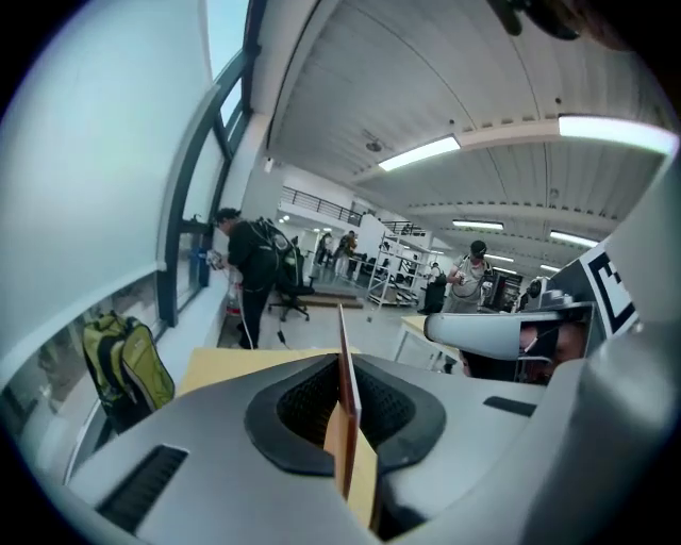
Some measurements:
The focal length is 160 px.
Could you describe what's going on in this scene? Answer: A wide, fisheye view shows a bright, open workspace with a ribbed white ceiling, long lights and tall windows along the left. Someone in dark clothes and a cap stands by the windows, and other people are spread around the room among tables and chairs. A gripper holding a thin, flat piece fills the foreground, with a green and black backpack off to the left.
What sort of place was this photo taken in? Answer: A large indoor workspace
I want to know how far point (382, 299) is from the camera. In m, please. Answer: 3.88 meters
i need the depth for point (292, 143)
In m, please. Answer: 2.37 meters
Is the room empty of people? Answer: No, there are several people in the room.
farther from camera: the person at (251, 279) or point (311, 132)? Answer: point (311, 132)
